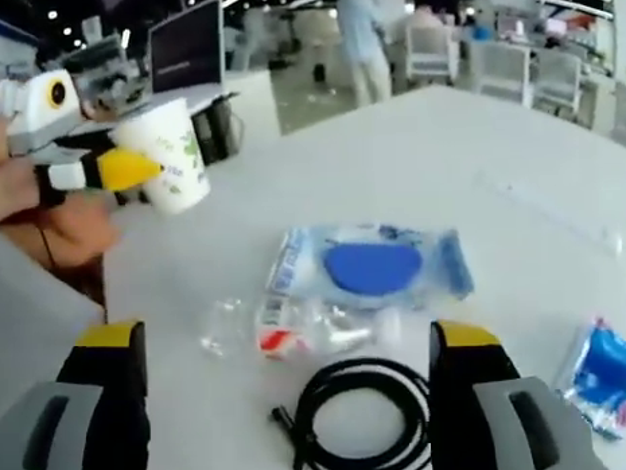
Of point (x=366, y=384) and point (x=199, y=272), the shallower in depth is point (x=366, y=384).
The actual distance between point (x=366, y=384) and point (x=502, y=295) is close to 173 mm.
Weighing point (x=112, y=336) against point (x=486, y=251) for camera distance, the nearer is point (x=112, y=336).
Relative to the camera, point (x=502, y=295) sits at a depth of 254 mm.
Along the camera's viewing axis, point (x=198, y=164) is 210 mm out.
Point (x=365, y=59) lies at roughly 2229 mm from the camera.
